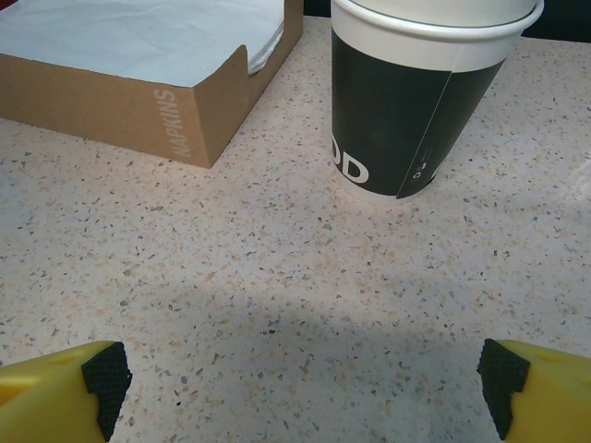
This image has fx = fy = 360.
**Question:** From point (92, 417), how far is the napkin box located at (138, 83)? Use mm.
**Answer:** 173 mm

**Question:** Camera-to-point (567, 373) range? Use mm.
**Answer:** 71 mm

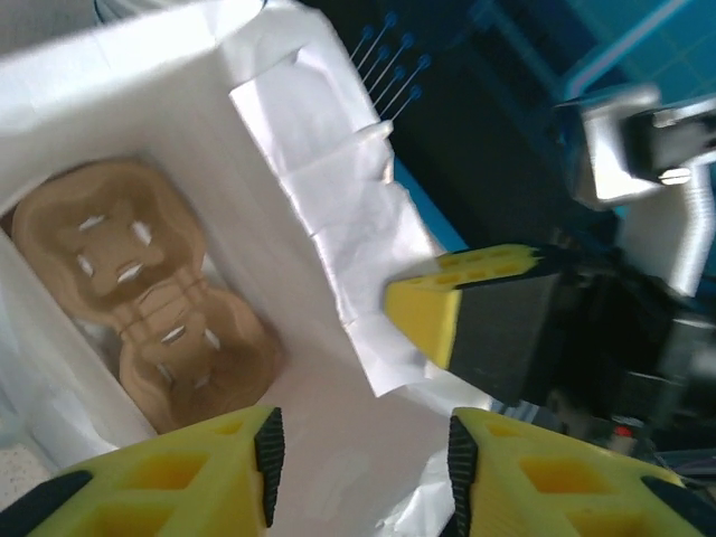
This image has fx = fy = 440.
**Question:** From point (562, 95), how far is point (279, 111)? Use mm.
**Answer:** 449 mm

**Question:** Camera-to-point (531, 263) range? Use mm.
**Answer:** 172 mm

